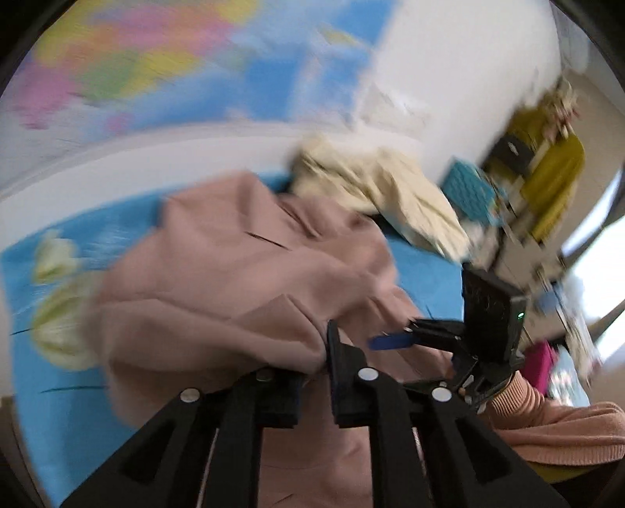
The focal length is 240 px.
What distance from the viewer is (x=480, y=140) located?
32.08 inches

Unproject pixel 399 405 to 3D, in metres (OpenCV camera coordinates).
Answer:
(0.027, 0.043, 0.063)

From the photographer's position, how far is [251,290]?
0.309 m

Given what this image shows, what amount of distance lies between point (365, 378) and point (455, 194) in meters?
1.054

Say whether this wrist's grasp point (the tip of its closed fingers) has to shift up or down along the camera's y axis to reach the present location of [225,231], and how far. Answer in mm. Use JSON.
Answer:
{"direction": "up", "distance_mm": 93}

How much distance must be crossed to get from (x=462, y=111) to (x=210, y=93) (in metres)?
0.802

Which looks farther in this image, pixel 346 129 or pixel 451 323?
pixel 346 129

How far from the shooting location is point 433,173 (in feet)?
2.685

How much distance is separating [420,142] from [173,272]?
28.92 inches

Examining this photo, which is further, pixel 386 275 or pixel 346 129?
pixel 346 129

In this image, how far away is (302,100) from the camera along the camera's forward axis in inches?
14.05

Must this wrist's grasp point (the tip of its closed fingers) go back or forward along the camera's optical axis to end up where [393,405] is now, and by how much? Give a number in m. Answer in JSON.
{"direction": "back", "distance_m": 0.067}

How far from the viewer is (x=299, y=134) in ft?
1.366

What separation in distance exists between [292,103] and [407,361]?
455 millimetres

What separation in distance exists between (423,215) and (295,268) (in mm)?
297

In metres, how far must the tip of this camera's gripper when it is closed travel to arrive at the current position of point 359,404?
0.063

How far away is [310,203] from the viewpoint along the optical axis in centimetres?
40.5

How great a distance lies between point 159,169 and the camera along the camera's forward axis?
1.028 ft

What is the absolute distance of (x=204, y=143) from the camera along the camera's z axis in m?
0.328

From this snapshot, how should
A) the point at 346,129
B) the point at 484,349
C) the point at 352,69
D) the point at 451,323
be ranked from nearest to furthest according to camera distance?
the point at 484,349
the point at 451,323
the point at 352,69
the point at 346,129

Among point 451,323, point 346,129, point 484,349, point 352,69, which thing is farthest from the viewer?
point 346,129

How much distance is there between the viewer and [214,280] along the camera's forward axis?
0.306m

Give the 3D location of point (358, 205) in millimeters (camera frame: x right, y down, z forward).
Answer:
(87, -120, 448)

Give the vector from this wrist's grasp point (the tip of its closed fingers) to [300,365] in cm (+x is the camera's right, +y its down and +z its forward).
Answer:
(-0.5, 0.4, -4.0)

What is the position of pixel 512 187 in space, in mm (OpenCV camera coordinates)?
(1008, -408, 858)

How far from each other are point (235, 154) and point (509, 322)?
0.458m

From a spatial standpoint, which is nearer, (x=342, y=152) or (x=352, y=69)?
(x=352, y=69)
